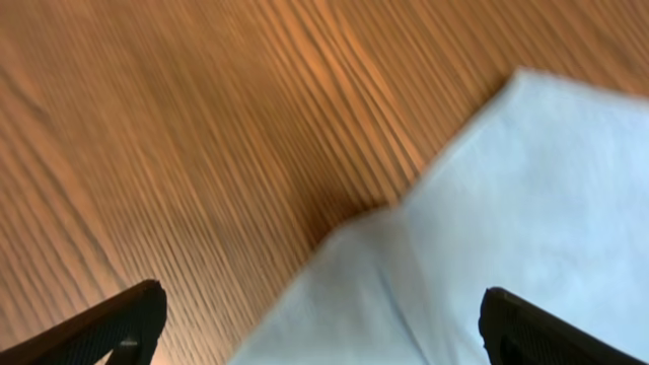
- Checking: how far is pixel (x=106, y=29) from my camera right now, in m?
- 0.180 meters
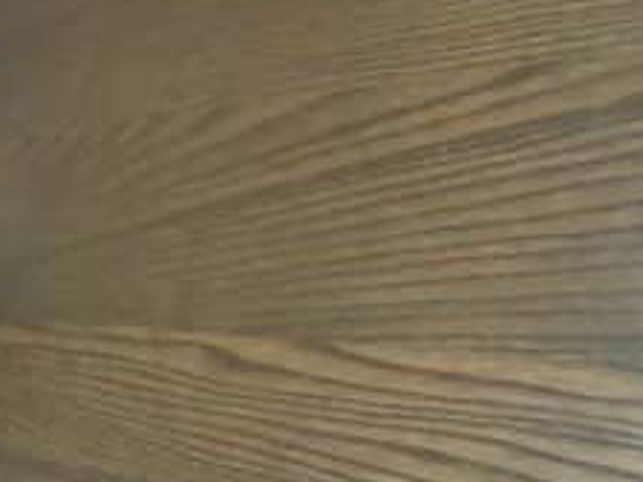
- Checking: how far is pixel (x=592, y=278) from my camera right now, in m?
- 0.325 meters
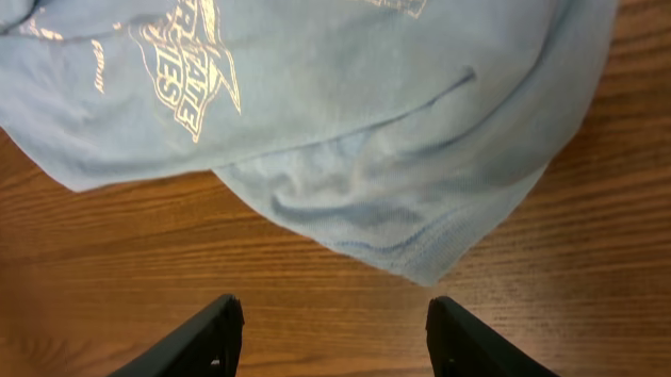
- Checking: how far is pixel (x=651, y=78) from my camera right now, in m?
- 0.111 meters
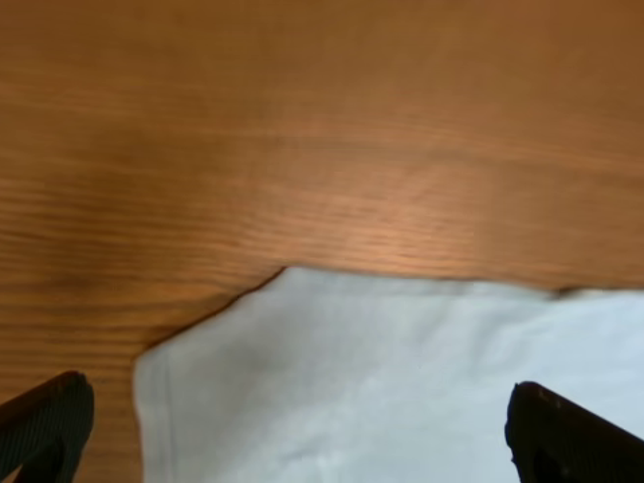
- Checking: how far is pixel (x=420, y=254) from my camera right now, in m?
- 0.234 meters
